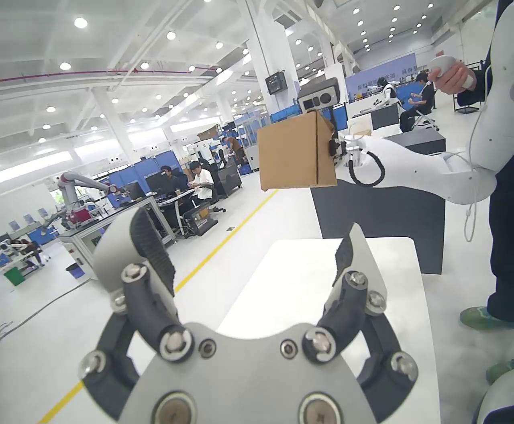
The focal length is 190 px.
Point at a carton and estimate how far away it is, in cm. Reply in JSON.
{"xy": [294, 154], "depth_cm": 21.8}
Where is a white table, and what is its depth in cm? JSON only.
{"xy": [321, 280], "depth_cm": 68.8}
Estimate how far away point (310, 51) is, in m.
5.96
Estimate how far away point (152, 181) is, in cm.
308.7
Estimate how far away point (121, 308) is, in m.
0.07
